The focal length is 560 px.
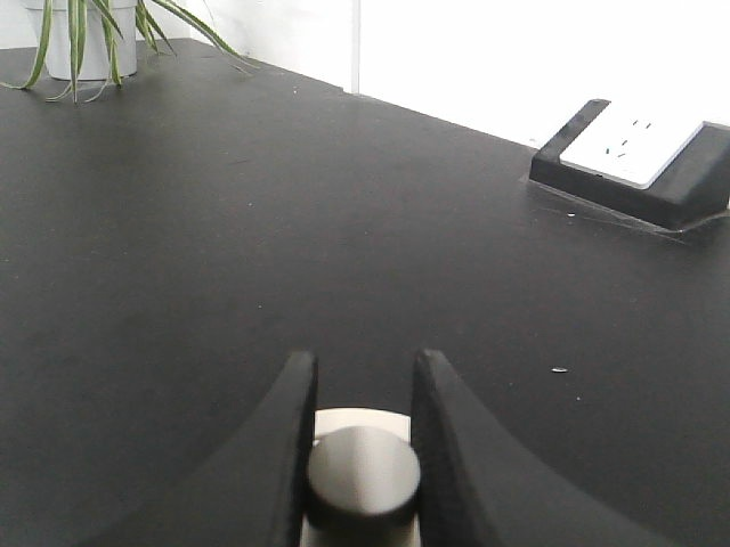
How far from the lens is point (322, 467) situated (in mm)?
94

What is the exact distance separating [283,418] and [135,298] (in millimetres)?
300

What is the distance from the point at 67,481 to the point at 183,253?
20.4 centimetres

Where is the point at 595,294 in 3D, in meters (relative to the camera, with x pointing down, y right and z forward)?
(0.025, 0.149, 0.367)

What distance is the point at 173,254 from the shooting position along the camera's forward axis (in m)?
0.410

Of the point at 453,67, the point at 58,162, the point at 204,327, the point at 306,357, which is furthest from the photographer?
the point at 453,67

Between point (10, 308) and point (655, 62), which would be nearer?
point (10, 308)

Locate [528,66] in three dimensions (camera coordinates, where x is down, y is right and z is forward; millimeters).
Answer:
(-215, 183, 635)

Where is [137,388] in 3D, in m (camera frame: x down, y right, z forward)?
(0.066, -0.115, 0.282)

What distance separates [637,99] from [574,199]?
0.129 metres

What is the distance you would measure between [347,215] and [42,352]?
0.248 meters

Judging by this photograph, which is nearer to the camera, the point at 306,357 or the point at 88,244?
the point at 306,357

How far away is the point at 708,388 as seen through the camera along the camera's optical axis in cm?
28.7

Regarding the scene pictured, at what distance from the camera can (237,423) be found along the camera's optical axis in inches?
10.26

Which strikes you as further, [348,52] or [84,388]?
[348,52]

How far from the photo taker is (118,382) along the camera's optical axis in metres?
0.286

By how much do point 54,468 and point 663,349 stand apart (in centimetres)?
31.0

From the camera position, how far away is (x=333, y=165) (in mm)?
592

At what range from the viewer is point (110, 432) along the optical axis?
256 millimetres

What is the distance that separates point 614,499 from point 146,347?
24.2cm

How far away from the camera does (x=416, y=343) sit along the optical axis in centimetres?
31.7

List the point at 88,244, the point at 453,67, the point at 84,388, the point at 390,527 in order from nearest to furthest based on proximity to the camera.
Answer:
the point at 390,527, the point at 84,388, the point at 88,244, the point at 453,67

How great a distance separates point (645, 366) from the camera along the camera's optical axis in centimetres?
30.2
